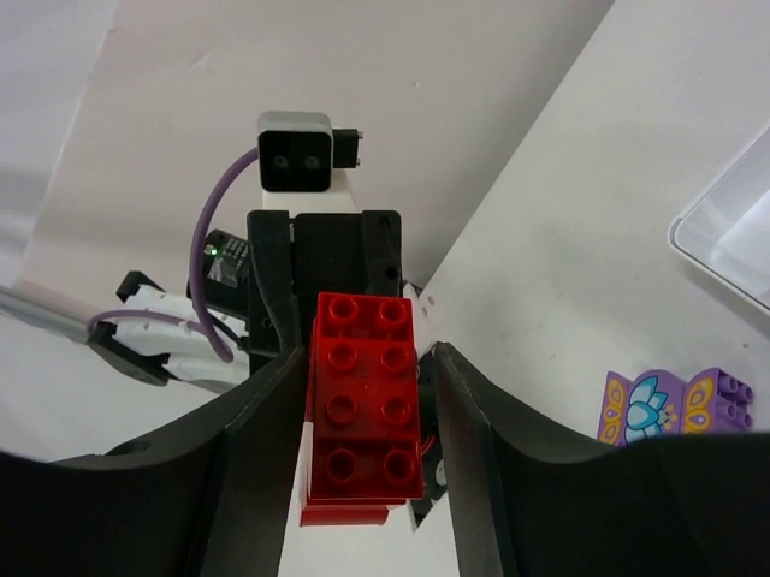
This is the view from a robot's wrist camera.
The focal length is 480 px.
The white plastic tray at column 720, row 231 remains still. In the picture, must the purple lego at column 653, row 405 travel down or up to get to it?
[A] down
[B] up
B
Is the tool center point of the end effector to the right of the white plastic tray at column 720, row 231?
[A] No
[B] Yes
A
